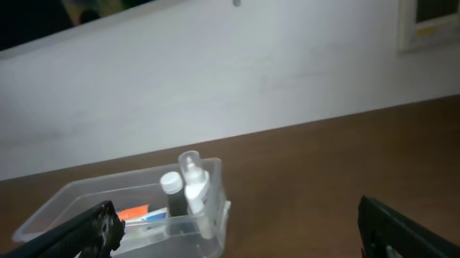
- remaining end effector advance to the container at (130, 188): 28.6 cm.
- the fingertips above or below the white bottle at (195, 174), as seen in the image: Below.
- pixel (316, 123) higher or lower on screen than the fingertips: Higher.
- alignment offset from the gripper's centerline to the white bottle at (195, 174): Left by 4.8 cm, then down by 13.2 cm.
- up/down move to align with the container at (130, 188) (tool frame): Down by 22.2 cm.
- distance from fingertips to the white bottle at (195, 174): 25.2 cm.
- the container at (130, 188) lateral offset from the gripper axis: Left by 19.0 cm.
